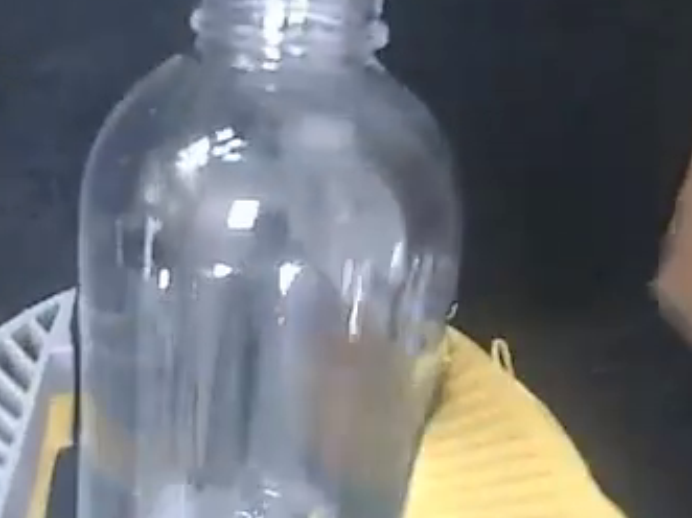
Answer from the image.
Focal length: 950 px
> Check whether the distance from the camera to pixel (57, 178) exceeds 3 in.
yep
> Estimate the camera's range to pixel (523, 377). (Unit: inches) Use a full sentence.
Along the camera's viewing axis, pixel (523, 377) is 5.6 in out.
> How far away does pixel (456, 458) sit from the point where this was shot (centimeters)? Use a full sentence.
In camera coordinates, pixel (456, 458) has a depth of 10.5 cm.
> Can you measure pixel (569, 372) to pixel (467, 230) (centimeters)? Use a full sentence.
The Euclidean distance from pixel (569, 372) to pixel (467, 230) measures 2.8 cm.
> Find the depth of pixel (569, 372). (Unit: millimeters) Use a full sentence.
In this image, the depth of pixel (569, 372) is roughly 144 mm.
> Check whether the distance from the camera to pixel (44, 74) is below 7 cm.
nope
